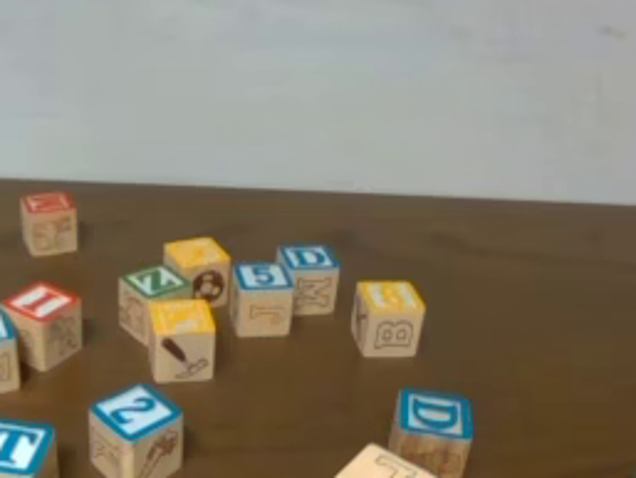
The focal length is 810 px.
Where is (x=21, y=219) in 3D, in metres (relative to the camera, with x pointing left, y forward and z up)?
(0.189, 0.492, 0.013)

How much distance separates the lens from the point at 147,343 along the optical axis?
41.7 centimetres

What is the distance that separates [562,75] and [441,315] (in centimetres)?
24.0

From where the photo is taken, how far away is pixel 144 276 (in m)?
0.427

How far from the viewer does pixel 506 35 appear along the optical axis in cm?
61.0

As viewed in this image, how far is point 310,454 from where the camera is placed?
363 mm

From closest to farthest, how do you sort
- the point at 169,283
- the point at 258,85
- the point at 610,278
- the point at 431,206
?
the point at 169,283 → the point at 610,278 → the point at 258,85 → the point at 431,206

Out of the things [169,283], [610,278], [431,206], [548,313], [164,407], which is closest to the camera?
[164,407]

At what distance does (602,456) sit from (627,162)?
0.336 meters

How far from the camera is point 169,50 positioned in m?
0.578

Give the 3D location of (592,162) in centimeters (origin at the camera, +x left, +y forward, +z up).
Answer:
(-20.9, 66.3, 5.7)

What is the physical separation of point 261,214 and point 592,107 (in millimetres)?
263

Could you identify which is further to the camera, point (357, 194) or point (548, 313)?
point (357, 194)

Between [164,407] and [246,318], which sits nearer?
[164,407]

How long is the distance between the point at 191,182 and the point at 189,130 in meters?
0.041

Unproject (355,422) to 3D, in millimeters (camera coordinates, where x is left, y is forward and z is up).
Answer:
(-17, 388, -89)

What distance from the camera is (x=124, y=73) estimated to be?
1.898ft

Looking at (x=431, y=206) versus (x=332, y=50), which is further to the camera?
(x=431, y=206)

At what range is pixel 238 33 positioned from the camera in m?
0.580

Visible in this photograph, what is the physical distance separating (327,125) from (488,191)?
0.466ft

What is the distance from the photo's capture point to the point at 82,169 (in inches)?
23.79

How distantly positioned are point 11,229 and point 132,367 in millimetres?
181

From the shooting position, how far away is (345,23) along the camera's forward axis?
0.589 m
